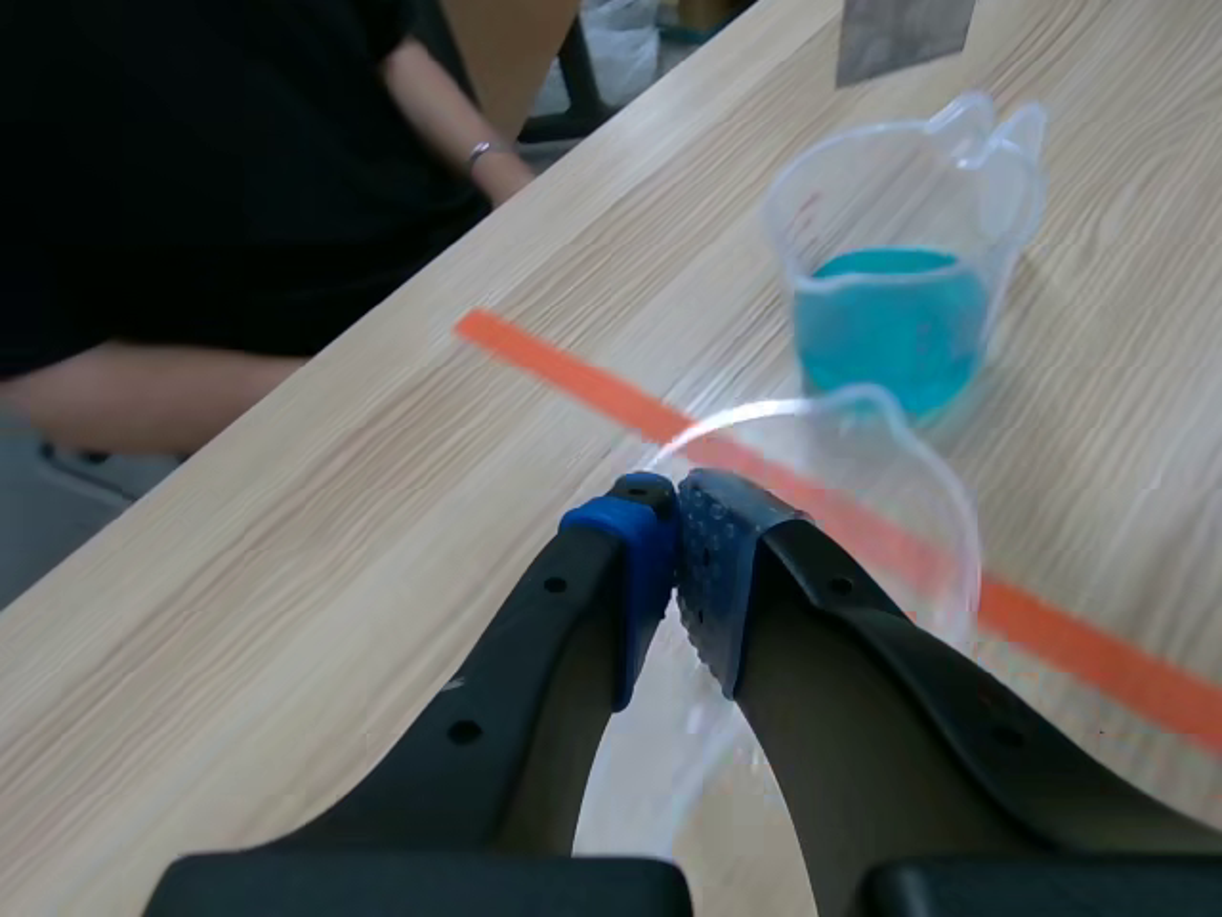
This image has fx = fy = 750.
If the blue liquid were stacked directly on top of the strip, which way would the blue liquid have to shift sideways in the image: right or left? right
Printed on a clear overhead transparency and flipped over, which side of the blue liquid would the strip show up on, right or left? left
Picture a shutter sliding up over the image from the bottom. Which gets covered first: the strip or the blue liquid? the strip
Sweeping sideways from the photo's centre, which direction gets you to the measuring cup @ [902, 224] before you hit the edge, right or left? right
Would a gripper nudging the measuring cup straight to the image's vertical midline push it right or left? left
